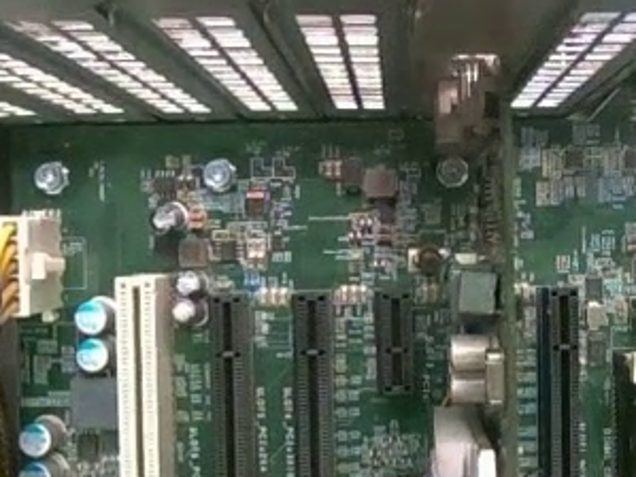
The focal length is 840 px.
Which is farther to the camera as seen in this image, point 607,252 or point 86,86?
point 607,252

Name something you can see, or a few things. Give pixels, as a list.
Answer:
- gpu (475, 469)

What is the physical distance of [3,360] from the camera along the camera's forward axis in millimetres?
218

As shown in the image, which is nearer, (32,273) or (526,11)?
(526,11)

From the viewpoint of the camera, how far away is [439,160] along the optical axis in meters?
0.21

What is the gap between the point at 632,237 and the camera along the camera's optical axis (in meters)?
0.20

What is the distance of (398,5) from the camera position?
115 mm

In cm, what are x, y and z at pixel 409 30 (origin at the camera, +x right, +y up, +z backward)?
(1.4, 3.1, -12.7)

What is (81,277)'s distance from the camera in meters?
0.22

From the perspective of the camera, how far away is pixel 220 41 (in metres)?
0.14

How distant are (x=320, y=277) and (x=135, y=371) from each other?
49 millimetres

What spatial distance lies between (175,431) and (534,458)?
3.56 inches

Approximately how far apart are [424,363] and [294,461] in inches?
1.61

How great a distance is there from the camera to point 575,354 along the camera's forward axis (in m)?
0.20

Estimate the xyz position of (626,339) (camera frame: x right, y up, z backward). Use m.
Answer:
(0.079, -0.026, -0.205)

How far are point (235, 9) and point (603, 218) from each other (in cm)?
12.4

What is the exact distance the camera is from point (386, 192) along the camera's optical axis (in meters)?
0.21

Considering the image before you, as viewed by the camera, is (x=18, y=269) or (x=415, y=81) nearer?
(x=415, y=81)
